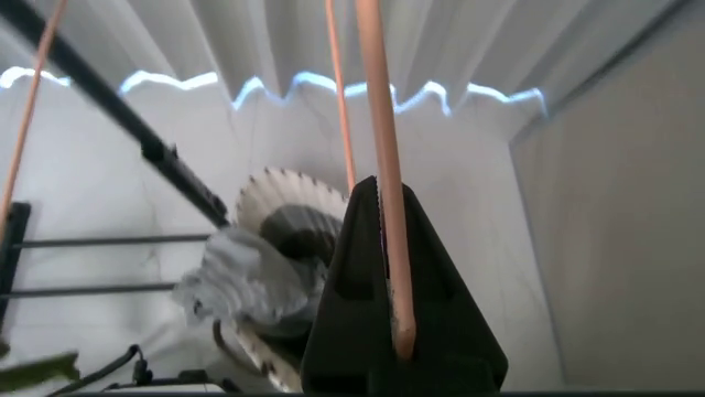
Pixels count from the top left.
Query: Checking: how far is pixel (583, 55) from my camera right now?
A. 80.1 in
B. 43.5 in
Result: B.
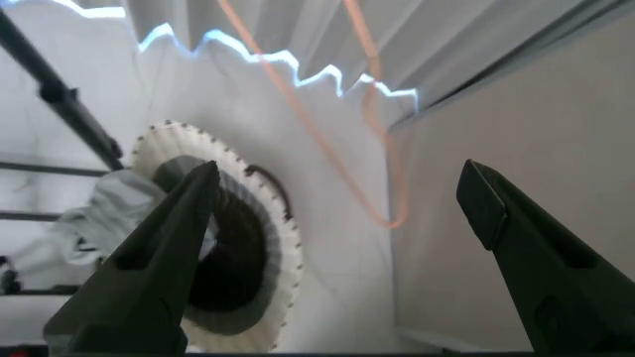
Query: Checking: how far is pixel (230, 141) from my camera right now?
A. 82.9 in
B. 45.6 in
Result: B.
